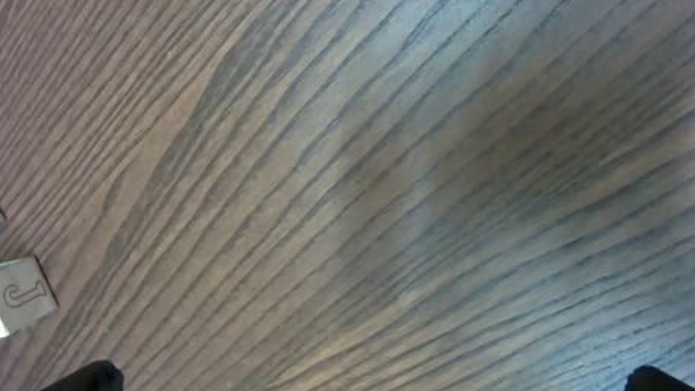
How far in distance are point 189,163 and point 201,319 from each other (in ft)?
0.253

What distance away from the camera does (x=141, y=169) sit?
0.229 m

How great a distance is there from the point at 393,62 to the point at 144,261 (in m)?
0.152

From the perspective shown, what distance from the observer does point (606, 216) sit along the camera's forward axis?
0.169 meters

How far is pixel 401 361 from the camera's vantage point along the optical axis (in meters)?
0.213

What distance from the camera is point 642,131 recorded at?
0.158 meters

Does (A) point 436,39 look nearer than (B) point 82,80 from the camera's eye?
Yes

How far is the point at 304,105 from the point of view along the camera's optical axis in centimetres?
19.5

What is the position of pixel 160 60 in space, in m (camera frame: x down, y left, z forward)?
(-0.055, 0.076, 0.210)

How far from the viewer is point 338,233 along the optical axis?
0.206 metres

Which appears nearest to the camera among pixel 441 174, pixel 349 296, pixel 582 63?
pixel 582 63

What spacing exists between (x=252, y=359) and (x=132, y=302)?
0.068m

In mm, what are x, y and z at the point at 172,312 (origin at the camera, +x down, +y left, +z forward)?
(57, 85, 247)

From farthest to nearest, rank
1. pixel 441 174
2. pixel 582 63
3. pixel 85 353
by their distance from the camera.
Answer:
1. pixel 85 353
2. pixel 441 174
3. pixel 582 63

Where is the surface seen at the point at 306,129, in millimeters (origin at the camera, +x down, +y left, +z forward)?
(-26, 16, 197)

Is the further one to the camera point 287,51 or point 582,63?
point 287,51

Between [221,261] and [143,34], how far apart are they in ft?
0.330

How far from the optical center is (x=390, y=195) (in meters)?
0.194

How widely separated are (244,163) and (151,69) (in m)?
0.054

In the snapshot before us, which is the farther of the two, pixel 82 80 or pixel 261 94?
pixel 82 80

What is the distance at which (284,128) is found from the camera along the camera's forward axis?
200 millimetres

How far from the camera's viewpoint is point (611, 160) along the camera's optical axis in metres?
0.163

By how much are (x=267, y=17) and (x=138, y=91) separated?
0.224 feet
